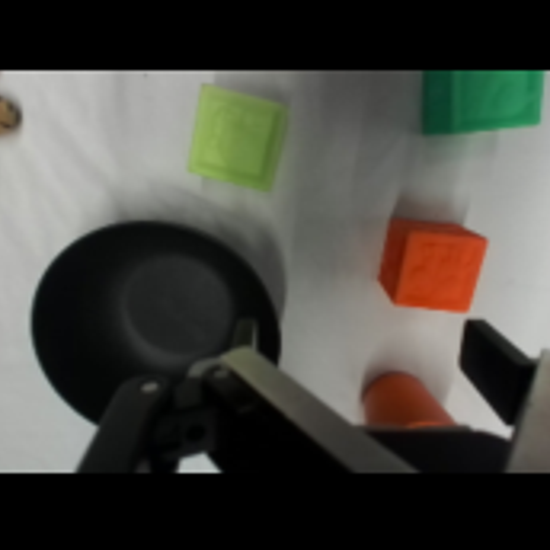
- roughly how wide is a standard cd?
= a standard cd is about 12 centimeters across.
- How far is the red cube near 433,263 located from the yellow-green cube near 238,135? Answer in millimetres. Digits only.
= 155
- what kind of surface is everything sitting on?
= a plain white surface
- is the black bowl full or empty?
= the black bowl looks empty.
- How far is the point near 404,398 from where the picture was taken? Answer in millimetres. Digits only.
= 301
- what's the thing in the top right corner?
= a green block
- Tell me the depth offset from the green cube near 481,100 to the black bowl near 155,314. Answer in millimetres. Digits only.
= 101
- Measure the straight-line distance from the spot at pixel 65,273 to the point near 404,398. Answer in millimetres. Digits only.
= 268
